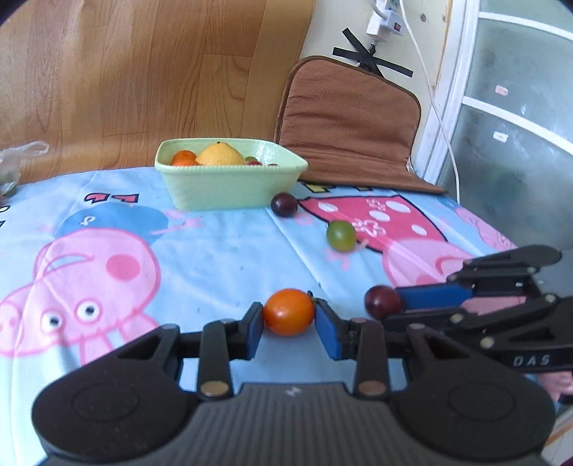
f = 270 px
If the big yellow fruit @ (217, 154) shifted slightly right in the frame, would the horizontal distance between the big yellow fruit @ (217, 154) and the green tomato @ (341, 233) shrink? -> yes
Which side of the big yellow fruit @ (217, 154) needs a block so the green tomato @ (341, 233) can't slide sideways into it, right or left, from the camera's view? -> right
